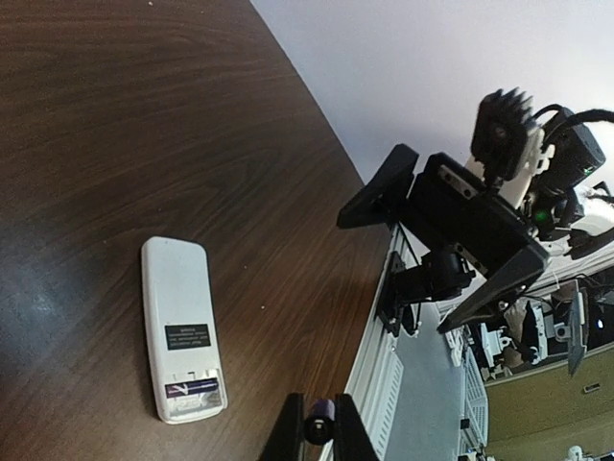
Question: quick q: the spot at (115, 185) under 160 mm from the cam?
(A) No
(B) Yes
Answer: A

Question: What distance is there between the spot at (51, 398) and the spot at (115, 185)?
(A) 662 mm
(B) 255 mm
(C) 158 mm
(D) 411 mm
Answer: C

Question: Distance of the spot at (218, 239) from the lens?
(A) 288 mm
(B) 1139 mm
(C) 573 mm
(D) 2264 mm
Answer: A

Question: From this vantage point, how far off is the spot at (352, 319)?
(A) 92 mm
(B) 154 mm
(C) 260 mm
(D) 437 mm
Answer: D

